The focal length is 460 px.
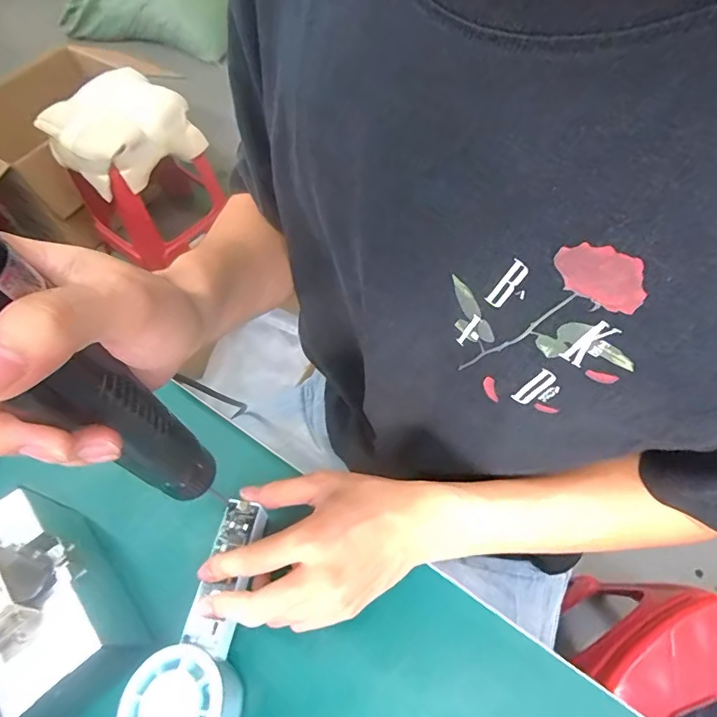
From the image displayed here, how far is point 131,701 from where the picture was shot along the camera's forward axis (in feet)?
0.87

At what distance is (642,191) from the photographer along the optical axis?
0.557ft

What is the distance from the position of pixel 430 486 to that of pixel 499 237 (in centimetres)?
19.3

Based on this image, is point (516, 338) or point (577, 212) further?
point (516, 338)

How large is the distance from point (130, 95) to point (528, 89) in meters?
1.26

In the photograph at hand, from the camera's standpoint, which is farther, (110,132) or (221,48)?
(221,48)

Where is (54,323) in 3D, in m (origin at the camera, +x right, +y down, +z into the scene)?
(-0.089, -0.010, 0.136)

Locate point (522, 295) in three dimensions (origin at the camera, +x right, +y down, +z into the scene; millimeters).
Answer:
(78, -30, 220)

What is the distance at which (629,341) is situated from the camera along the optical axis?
20.4 cm

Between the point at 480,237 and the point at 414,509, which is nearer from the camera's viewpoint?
the point at 480,237

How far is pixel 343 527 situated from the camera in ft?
0.99

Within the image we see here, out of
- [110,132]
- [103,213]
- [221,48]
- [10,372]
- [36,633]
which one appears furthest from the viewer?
[221,48]

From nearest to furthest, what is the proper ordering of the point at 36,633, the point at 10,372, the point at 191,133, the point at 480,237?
the point at 10,372
the point at 480,237
the point at 36,633
the point at 191,133

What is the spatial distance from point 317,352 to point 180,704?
0.27 meters

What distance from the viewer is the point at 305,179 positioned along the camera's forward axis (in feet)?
0.96

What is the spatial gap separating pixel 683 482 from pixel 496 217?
0.21 metres

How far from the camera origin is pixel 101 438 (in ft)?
0.59

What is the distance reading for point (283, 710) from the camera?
313mm

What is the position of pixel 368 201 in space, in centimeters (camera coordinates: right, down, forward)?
(0.5, -8.3, 24.7)

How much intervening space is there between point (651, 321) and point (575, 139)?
81 millimetres

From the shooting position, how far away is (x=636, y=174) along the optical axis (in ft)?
0.55

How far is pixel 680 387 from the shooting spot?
211 millimetres
